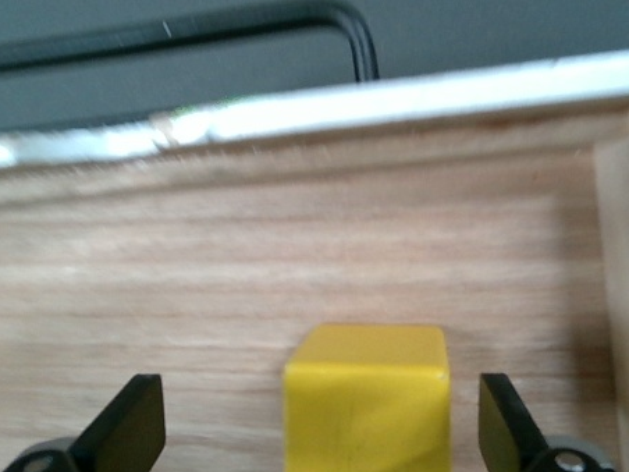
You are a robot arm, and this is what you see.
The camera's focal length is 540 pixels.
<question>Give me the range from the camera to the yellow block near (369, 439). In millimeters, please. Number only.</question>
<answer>153</answer>
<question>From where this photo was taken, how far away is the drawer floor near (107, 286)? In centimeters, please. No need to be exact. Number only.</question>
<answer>22</answer>
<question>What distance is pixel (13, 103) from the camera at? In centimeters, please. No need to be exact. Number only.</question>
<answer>34</answer>
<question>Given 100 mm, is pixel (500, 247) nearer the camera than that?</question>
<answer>Nope.</answer>
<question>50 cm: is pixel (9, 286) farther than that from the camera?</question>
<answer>Nope.</answer>
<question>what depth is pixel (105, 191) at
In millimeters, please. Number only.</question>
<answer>210</answer>
